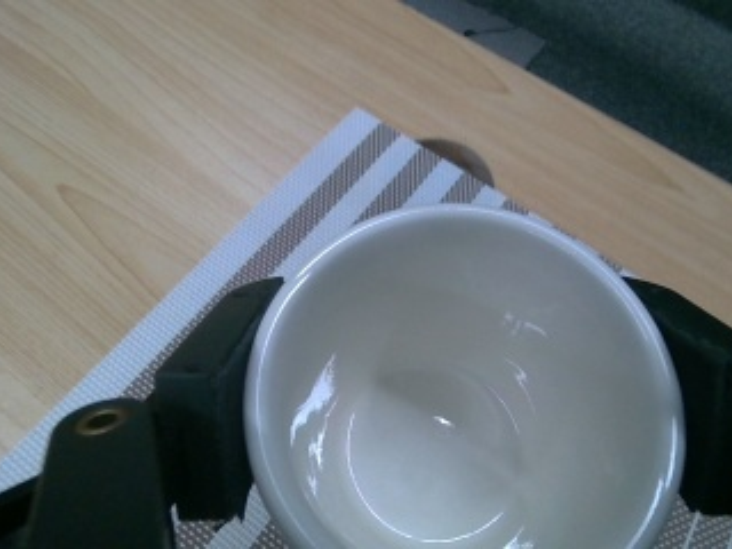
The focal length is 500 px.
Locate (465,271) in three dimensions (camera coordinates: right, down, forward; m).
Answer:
(0.018, -0.001, 0.089)

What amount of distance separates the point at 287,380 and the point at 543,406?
0.046 meters

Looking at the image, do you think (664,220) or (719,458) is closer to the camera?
(719,458)

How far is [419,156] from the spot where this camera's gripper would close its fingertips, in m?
0.125

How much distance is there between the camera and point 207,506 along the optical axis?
7.1cm

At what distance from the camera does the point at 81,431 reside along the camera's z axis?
0.063m

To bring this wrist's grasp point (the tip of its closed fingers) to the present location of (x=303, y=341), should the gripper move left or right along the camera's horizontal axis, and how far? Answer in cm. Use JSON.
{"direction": "left", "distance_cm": 2.7}

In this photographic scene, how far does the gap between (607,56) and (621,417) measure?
1285mm

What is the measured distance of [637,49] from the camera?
1.131 meters

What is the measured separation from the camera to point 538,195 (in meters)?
0.215

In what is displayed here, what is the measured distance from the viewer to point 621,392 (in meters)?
0.077

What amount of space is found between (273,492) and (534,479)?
4.5 cm

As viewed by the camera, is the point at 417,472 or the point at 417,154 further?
the point at 417,154

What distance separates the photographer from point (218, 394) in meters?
0.068

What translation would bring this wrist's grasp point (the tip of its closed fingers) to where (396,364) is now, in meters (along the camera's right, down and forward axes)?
(-0.011, 0.011, -0.017)

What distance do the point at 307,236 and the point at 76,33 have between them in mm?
160

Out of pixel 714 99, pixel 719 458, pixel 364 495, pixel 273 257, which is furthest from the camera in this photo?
pixel 714 99

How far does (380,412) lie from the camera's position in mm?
93

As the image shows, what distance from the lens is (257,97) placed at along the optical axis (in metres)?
0.234

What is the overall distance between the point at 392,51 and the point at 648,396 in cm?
22.0

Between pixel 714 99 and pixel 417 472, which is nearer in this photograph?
pixel 417 472

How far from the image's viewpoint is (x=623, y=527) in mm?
68

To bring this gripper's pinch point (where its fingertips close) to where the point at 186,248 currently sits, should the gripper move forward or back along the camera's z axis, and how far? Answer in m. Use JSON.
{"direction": "forward", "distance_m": 0.091}

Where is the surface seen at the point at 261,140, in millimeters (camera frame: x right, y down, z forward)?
(-46, -59, 224)

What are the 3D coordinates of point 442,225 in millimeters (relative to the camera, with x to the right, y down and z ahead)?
(13, -9, 86)

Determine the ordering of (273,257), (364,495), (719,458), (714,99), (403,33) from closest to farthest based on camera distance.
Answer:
(719,458)
(364,495)
(273,257)
(403,33)
(714,99)

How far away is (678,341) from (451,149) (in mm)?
165
